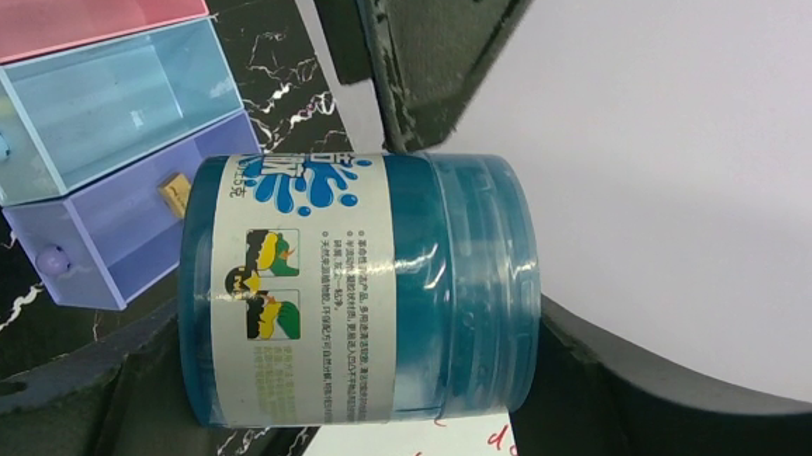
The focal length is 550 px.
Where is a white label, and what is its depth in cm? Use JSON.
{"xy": [304, 282], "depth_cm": 10.3}
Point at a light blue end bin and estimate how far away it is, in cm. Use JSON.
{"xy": [51, 122], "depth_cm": 37.5}
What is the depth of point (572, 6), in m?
0.487
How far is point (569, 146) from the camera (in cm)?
55.2
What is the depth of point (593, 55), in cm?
49.9
